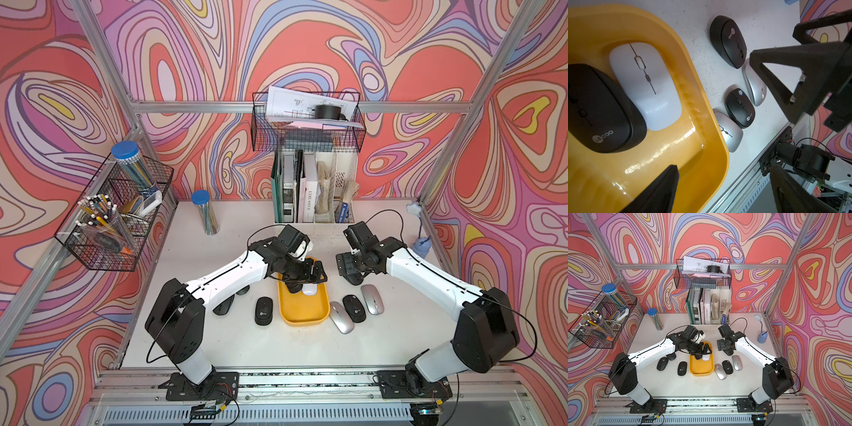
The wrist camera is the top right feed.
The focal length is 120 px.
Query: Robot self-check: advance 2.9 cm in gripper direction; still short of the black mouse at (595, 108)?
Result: yes
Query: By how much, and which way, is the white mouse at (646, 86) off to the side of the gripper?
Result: That's 9 cm to the left.
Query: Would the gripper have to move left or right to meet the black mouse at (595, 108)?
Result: Hmm, left.
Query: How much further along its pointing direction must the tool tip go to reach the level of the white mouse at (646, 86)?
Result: The white mouse at (646, 86) is 8 cm ahead.
